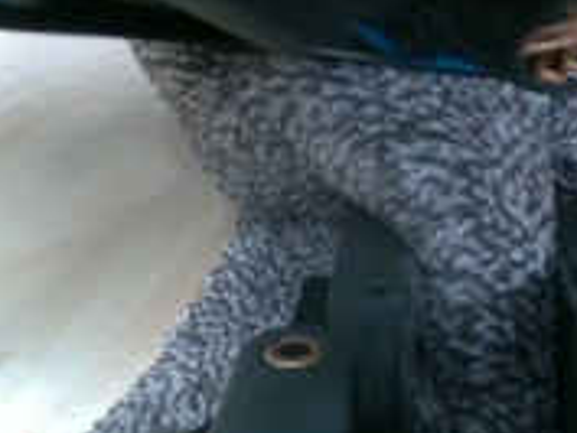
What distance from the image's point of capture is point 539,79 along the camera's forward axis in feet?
0.26

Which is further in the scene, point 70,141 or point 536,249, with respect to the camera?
point 70,141

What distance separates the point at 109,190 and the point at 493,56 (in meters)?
0.09

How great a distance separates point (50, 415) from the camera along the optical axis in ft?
0.42

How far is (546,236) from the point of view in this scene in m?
0.07

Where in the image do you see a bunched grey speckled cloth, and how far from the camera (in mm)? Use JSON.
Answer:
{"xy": [448, 209], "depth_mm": 74}

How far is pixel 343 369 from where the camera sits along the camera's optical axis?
64 mm

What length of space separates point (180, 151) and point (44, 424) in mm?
57

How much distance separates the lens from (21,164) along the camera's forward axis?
14.4 centimetres

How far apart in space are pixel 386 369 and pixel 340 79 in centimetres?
3.5

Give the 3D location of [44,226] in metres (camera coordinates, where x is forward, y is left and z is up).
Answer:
(0.140, 0.044, -0.002)

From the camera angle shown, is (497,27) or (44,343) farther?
(44,343)

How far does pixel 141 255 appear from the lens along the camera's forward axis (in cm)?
14.0

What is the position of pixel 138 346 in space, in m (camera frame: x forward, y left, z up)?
(0.134, 0.026, -0.023)

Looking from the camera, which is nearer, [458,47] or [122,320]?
[458,47]

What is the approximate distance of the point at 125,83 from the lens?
0.15 metres

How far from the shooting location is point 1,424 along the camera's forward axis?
0.12m
